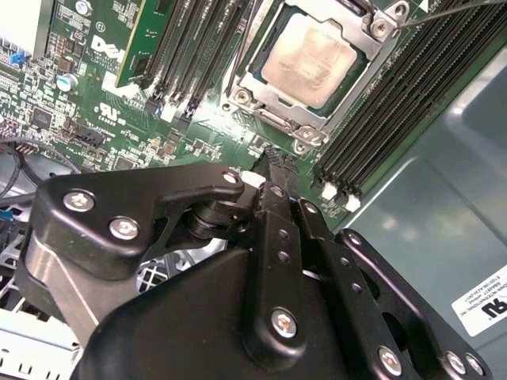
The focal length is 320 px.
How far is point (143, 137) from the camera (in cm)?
21.0
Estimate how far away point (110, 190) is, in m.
0.078
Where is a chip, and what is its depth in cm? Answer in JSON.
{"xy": [310, 59], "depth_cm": 17.3}
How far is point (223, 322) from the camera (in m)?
0.063
